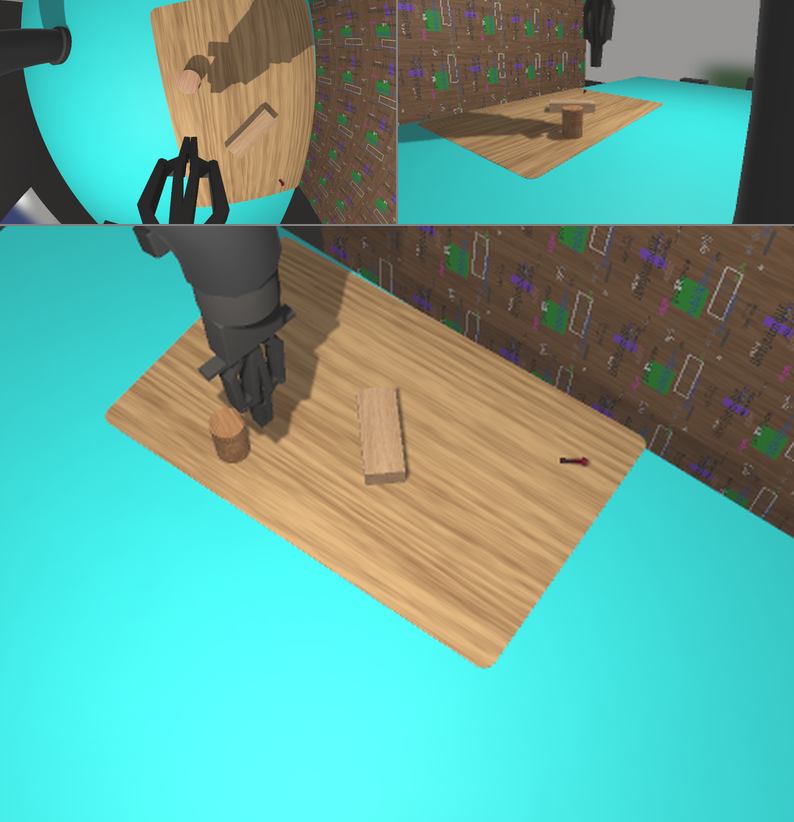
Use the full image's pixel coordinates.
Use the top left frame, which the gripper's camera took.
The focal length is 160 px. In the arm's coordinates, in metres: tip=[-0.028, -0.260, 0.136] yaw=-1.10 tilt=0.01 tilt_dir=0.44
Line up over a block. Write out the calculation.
Block: at (250, 132)
Spot straight below the gripper: (194, 109)
Error right in the picture ≈ 0.103 m
Error up in the picture ≈ -0.033 m
Picture right, in the arm's axes = (cos(yaw), sin(yaw)) = (cos(-1.10), sin(-1.10)) = (0.454, -0.891)
Picture up, in the arm's axes = (-sin(yaw), cos(yaw)) = (0.891, 0.454)
Move = error right * picture right + error up * picture up = 0.103 * (0.454, -0.891) + (-0.033) * (0.891, 0.454) = (0.017, -0.107) m
Goal = tip + move = (-0.028, -0.260) + (0.017, -0.107) = (-0.011, -0.367) m
Length of the move = sqrt(0.017^2 + (-0.107)^2) = 0.108 m
Already lined up (within 0.02 m)? 0.108 >= 0.02, so no
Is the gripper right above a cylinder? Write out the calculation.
Cylinder: at (188, 80)
Spot straight below the gripper: (194, 109)
Error right in the picture ≈ -0.006 m
Error up in the picture ≈ 0.060 m
Picture right, in the arm's axes = (cos(yaw), sin(yaw)) = (cos(-1.10), sin(-1.10)) = (0.454, -0.891)
Picture up, in the arm's axes = (-sin(yaw), cos(yaw)) = (0.891, 0.454)
Move = error right * picture right + error up * picture up = -0.006 * (0.454, -0.891) + 0.060 * (0.891, 0.454) = (0.051, 0.033) m
Goal = tip + move = (-0.028, -0.260) + (0.051, 0.033) = (0.023, -0.227) m
Length of the move = sqrt(0.051^2 + 0.033^2) = 0.061 m
Lined up (within 0.02 m)? 0.061 >= 0.02, so no
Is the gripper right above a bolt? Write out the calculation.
Bolt: at (281, 183)
Spot straight below the gripper: (194, 109)
Error right in the picture ≈ 0.229 m
Error up in the picture ≈ -0.196 m
Picture right, in the arm's axes = (cos(yaw), sin(yaw)) = (cos(-1.10), sin(-1.10)) = (0.454, -0.891)
Picture up, in the arm's axes = (-sin(yaw), cos(yaw)) = (0.891, 0.454)
Move = error right * picture right + error up * picture up = 0.229 * (0.454, -0.891) + (-0.196) * (0.891, 0.454) = (-0.071, -0.293) m
Goal = tip + move = (-0.028, -0.260) + (-0.071, -0.293) = (-0.099, -0.553) m
Length of the move = sqrt((-0.071)^2 + (-0.293)^2) = 0.301 m
Lined up (within 0.02 m)? 0.301 >= 0.02, so no
